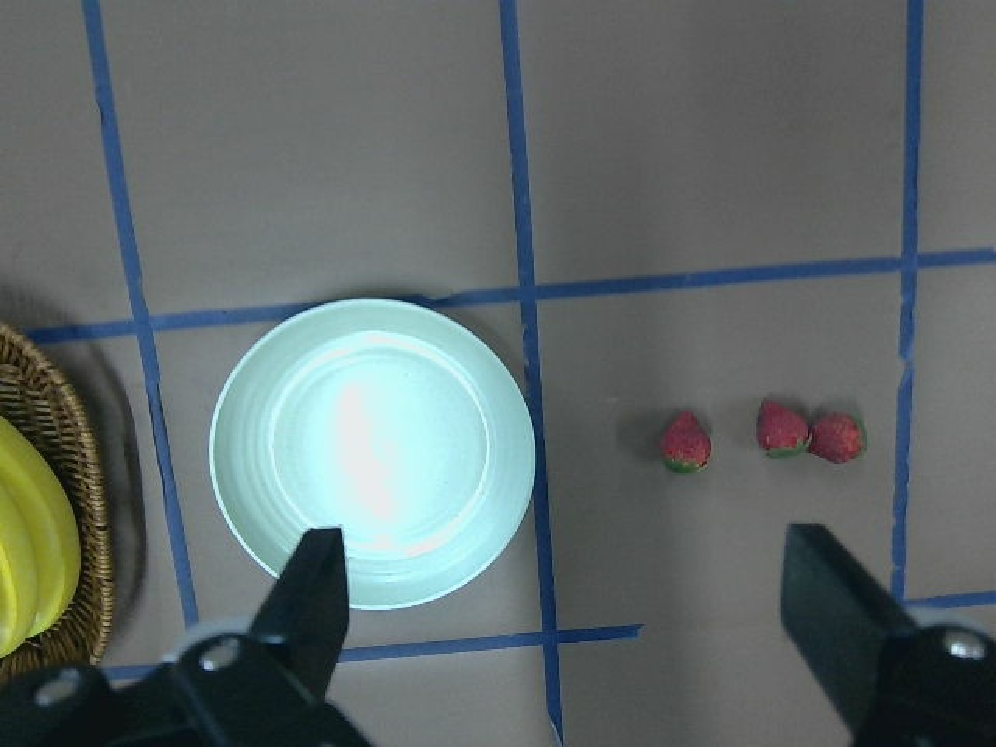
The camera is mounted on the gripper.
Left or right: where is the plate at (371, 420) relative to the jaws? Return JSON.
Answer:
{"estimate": "left"}
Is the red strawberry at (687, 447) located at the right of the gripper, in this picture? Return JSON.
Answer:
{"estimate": true}
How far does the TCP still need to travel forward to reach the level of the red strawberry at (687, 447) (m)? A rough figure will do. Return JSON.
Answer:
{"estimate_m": 0.28}
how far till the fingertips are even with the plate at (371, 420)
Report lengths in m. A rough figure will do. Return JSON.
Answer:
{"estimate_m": 0.29}
